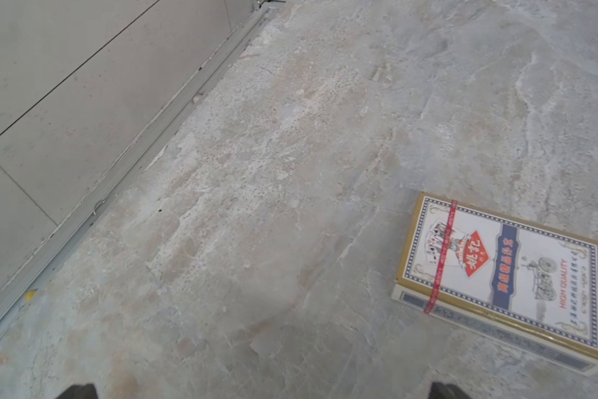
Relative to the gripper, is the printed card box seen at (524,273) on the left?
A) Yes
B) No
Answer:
B)
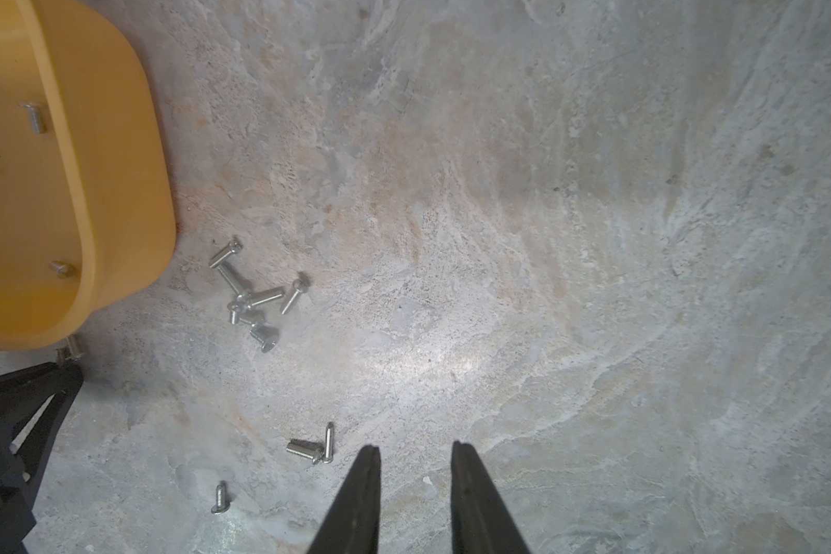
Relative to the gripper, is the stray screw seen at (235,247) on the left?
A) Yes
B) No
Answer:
A)
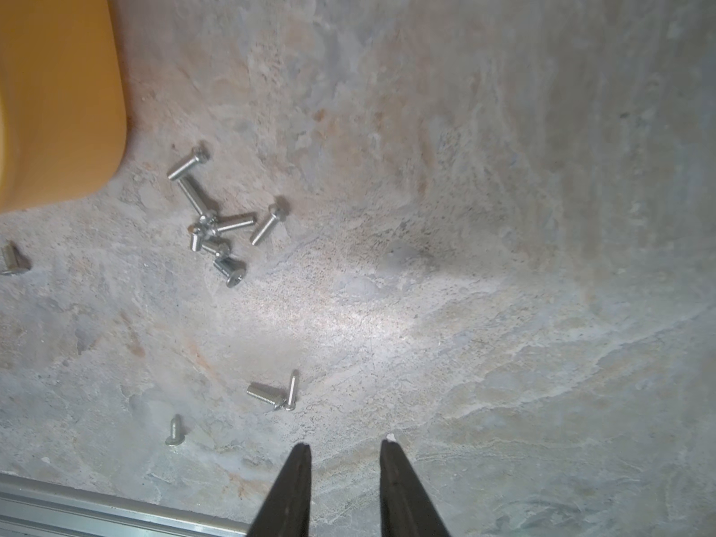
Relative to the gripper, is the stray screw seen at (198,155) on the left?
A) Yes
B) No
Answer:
A)
